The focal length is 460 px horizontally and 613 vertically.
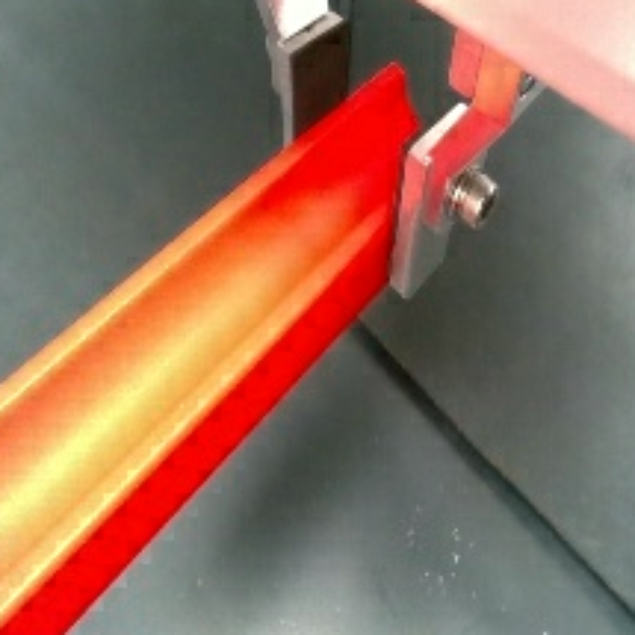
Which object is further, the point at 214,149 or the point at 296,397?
the point at 296,397

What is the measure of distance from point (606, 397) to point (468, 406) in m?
0.068

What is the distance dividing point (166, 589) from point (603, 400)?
23.2 cm

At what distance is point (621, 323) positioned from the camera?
216 millimetres

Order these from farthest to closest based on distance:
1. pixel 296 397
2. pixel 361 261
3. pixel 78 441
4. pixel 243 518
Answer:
pixel 296 397 → pixel 243 518 → pixel 361 261 → pixel 78 441

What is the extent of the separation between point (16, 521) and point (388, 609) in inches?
7.12

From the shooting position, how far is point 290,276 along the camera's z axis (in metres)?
0.135

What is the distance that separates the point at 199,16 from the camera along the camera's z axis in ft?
0.805

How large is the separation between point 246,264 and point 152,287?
2.6 centimetres

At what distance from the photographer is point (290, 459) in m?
0.268

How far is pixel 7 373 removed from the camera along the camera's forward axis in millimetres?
220

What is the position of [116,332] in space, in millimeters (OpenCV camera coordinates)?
(-50, 3, 117)

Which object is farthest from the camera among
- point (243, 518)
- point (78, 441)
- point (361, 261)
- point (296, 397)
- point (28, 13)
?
point (296, 397)

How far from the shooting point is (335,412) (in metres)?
0.279

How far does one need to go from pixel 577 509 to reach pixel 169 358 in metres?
0.210

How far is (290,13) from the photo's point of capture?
0.138m

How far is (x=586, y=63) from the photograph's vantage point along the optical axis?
6.0 centimetres

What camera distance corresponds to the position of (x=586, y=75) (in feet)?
0.199

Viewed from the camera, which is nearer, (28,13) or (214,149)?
(28,13)

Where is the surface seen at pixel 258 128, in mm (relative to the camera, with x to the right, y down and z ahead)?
(-34, -82, 268)

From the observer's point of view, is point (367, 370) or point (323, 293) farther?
point (367, 370)

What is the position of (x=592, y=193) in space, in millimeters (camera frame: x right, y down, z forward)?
(135, -46, 221)

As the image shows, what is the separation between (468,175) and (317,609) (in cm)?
18.4
